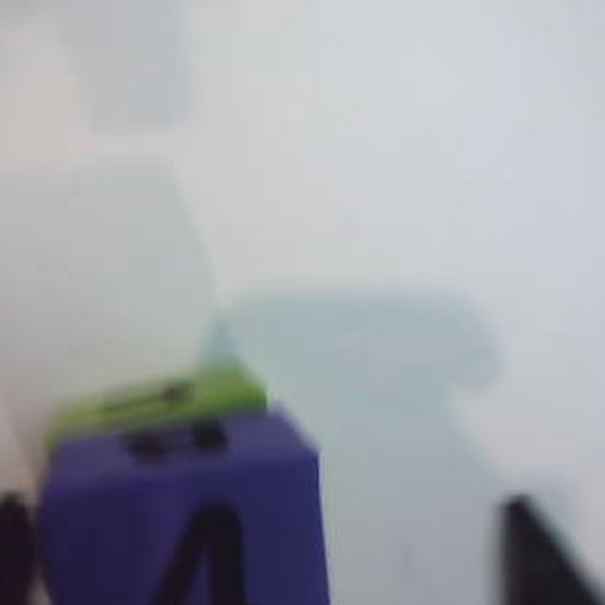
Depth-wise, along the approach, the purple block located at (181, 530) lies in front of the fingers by 1.3 inches.
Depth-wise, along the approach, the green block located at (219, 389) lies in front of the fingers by 3.7 inches.
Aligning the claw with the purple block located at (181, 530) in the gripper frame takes 0.8 inches to the left and 1.7 inches down.
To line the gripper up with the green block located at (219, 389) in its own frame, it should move 1.0 inches to the left and 2.9 inches down.
